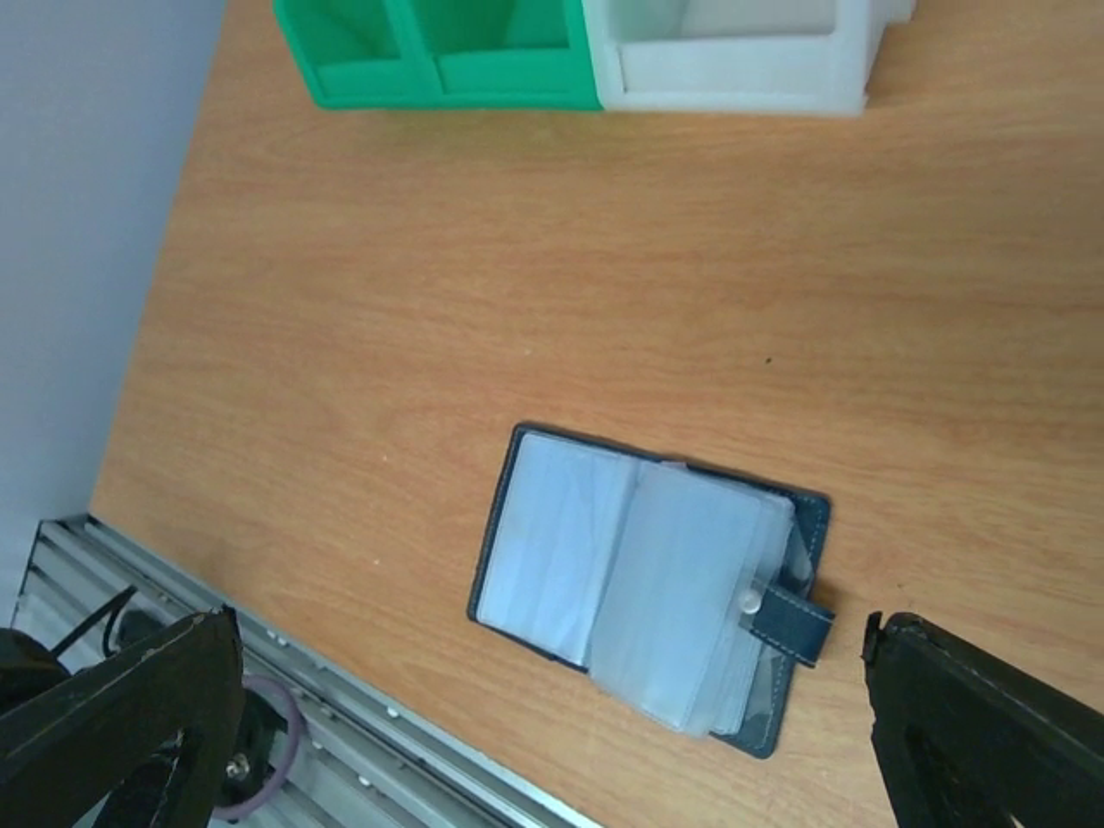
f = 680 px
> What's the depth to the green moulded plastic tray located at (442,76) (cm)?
37.5
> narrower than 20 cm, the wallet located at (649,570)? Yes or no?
Yes.
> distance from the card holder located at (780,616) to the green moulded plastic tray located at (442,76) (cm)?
32.4
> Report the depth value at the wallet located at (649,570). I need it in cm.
28.3
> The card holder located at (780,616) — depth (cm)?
24.9
